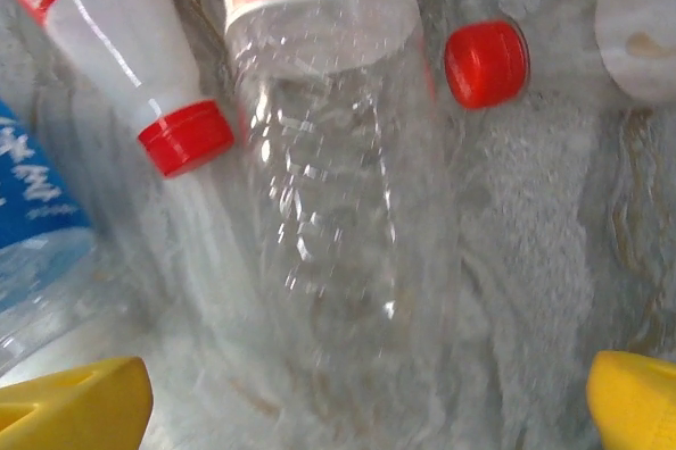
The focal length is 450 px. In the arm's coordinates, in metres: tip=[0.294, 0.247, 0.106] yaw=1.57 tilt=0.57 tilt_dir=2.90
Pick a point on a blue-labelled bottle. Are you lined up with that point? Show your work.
Blue-labelled bottle: pixel (47, 235)
Spot straight below the gripper: (336, 319)
Gap right in the picture ≈ -0.086 m
Gap up in the picture ≈ 0.033 m
Picture right, in the arm's axes = (cos(yaw), sin(yaw)) = (cos(1.57), sin(1.57)) = (0.001, 1.000)
Picture up, in the arm's axes = (-sin(yaw), cos(yaw)) = (-1.000, 0.001)
Move = gap right * picture right + gap up * picture up = -0.086 * (0.001, 1.000) + 0.033 * (-1.000, 0.001) = (-0.033, -0.086) m
New position = tip + move = (0.294, 0.247) + (-0.033, -0.086) = (0.261, 0.161) m
Distance to move = sqrt((-0.033)^2 + (-0.086)^2) = 0.092 m
Lined up (within 0.02 m)? 0.092 >= 0.02, so no
